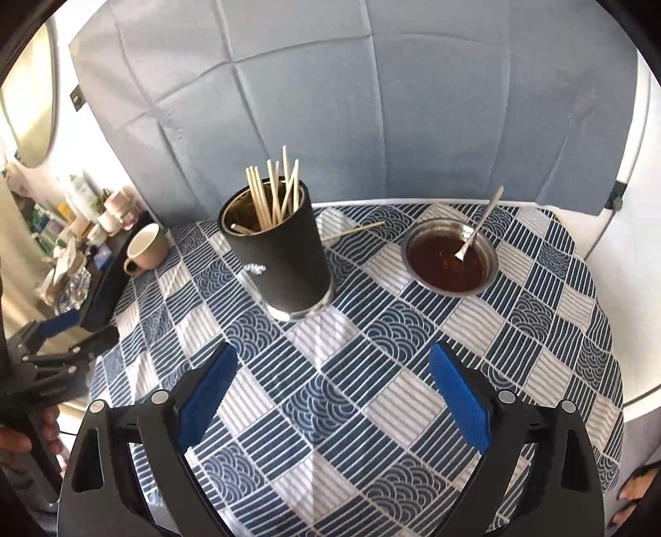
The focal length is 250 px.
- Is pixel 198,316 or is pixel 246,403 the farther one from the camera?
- pixel 198,316
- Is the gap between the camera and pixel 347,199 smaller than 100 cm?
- yep
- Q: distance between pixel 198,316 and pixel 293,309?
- approximately 17.8 cm
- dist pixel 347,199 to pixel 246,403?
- approximately 39.3 cm
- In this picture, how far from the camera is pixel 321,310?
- approximately 35.8 cm
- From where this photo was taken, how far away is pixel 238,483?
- approximately 22.1 cm
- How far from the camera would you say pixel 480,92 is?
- approximately 25.9 cm
